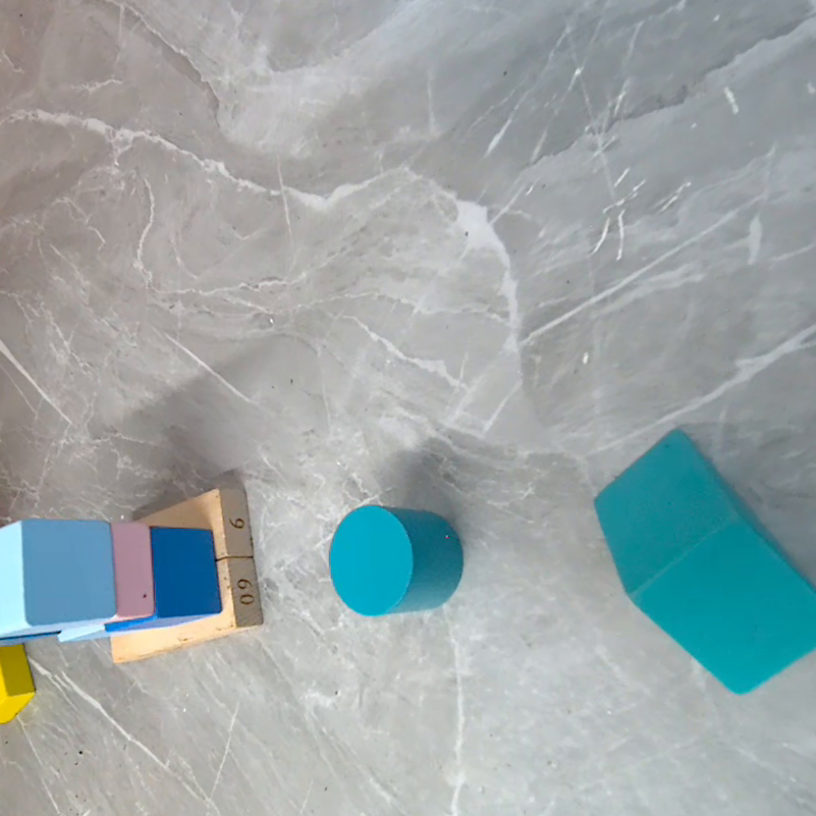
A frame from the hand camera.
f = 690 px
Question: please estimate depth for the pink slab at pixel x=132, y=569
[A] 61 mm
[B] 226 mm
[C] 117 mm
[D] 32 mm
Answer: [B] 226 mm

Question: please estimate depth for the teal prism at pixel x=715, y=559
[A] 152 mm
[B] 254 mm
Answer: [A] 152 mm

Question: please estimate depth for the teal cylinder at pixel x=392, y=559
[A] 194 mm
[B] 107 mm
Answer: [A] 194 mm

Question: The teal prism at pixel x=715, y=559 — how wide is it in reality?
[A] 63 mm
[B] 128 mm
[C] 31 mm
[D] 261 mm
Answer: [C] 31 mm

